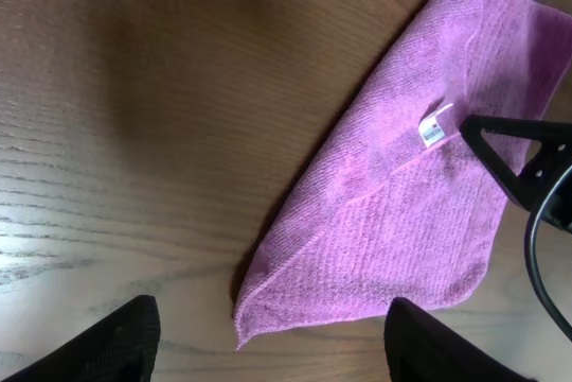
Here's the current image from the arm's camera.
<question>Along the line the hand is pointing, how far ahead of the fingertips does the cloth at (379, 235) lie (inches)? Format: JSON</question>
<answer>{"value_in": 6.6}</answer>
<question>Could you tell me how far to the left or right the cloth is from the fingers (inches)? Format: JSON Positive means right.</question>
<answer>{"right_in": 3.6}</answer>
